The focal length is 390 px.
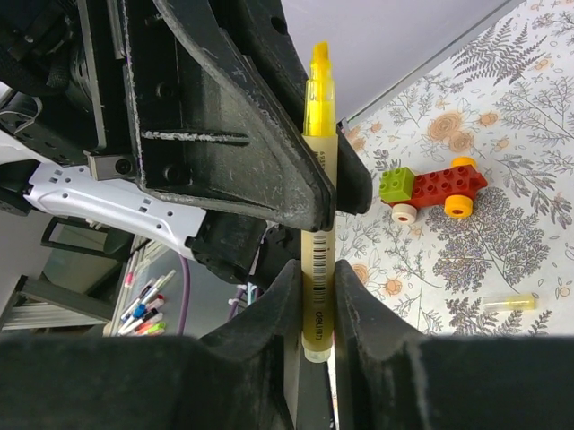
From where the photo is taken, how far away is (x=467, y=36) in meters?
0.526

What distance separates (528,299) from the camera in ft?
0.997

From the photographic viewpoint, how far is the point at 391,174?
0.425m

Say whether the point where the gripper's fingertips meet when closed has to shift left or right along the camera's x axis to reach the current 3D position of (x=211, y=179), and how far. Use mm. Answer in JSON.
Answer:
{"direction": "left", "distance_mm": 40}

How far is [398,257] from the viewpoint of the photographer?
1.387 feet

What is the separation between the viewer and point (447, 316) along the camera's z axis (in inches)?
13.72

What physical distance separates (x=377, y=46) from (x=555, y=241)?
44.0 cm

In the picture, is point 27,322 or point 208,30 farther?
point 27,322

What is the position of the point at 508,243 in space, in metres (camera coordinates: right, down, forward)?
(0.205, 0.026, 0.340)

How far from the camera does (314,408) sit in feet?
1.319

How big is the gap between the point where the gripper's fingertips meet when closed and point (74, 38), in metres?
0.168

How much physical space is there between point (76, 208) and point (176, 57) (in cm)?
36.5

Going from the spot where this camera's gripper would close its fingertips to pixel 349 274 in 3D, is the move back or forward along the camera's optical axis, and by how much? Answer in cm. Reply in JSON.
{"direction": "back", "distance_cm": 2.7}

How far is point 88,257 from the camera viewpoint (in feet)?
8.276

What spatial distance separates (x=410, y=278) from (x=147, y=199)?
30.4 centimetres

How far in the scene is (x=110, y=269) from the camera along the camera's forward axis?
261.0 cm

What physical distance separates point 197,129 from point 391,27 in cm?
56.3

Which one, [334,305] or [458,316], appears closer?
[334,305]

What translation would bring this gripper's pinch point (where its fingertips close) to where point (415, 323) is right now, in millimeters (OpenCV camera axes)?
(114, 87, 220)

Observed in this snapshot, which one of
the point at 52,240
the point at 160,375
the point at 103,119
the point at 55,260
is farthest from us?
the point at 55,260

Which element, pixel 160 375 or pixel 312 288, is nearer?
pixel 160 375

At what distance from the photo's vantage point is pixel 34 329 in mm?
2310

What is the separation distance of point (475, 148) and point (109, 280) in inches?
104.09

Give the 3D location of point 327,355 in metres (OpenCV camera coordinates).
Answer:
(0.014, 0.049, 0.134)

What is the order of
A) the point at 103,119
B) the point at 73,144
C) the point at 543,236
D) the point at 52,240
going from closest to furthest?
the point at 103,119
the point at 73,144
the point at 543,236
the point at 52,240

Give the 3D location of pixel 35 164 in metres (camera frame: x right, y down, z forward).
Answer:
(-0.279, -0.056, 0.454)

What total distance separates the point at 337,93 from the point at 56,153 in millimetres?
514
